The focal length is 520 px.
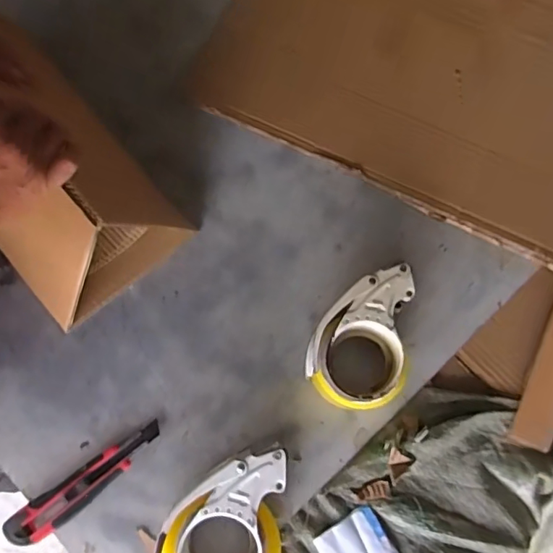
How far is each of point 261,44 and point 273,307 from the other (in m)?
0.366

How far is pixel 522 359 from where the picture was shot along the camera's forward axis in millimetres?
606

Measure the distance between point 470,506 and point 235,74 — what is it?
0.591m

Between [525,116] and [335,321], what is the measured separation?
394mm

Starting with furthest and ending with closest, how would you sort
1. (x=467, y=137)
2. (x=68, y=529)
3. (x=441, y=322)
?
(x=467, y=137) → (x=441, y=322) → (x=68, y=529)

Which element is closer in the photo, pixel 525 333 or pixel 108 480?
pixel 108 480

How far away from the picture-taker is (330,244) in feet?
2.081

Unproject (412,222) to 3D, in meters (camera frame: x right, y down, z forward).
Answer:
(0.164, -0.064, 0.637)

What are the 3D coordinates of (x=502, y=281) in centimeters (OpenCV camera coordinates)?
(26.7, 0.6, 62.4)

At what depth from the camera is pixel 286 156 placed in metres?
0.659

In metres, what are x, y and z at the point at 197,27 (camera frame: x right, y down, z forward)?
(-0.110, -0.344, 0.733)

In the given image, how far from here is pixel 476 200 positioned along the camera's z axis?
64.5cm

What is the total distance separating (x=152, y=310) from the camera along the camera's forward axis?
60.6cm

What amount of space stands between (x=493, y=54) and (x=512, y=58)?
0.090 feet

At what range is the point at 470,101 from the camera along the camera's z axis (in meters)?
0.692

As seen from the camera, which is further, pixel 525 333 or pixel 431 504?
pixel 525 333

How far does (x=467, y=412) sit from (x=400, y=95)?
0.406 meters

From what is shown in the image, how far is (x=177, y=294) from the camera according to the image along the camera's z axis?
609 millimetres

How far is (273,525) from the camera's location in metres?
0.505

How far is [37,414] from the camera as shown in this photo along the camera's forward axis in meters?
0.561

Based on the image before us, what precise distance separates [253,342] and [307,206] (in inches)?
7.21

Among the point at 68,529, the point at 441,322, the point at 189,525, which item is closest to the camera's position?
the point at 189,525
